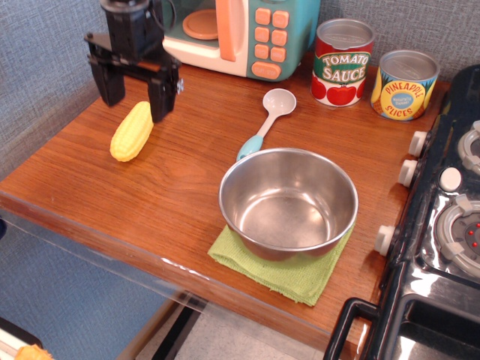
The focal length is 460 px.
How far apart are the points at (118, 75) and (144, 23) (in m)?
0.077
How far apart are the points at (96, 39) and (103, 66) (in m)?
0.025
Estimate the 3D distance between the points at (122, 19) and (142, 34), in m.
0.023
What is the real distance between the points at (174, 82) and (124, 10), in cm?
7.3
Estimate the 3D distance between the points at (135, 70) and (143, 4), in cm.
6.5
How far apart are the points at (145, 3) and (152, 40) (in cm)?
4.1
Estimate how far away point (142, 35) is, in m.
0.397
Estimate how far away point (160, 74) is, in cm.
40.7
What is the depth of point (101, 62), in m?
0.427
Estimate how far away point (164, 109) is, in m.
0.427
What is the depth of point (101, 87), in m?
0.442
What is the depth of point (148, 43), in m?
0.409
